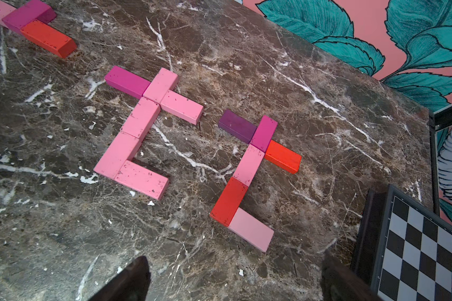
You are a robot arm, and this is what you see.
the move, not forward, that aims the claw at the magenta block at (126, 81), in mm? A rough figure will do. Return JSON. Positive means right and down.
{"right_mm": -170, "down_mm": -69}
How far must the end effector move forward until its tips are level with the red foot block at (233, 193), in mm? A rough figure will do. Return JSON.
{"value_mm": 150}
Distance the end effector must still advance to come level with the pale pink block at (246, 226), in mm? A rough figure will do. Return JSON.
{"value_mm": 122}
